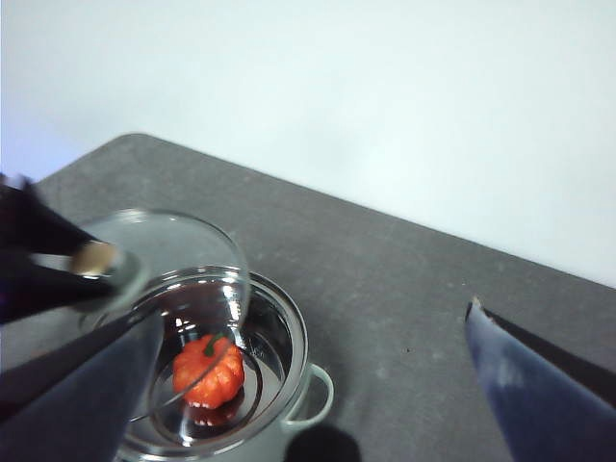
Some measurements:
Which gripper-frame move puts the fingers right at the orange pumpkin at (207, 371)? -> 4.4 inches to the left, 9.0 inches down, 10.0 inches forward.
How far from the tips of my gripper is the pot at (293, 332)? -> 14.5 inches.
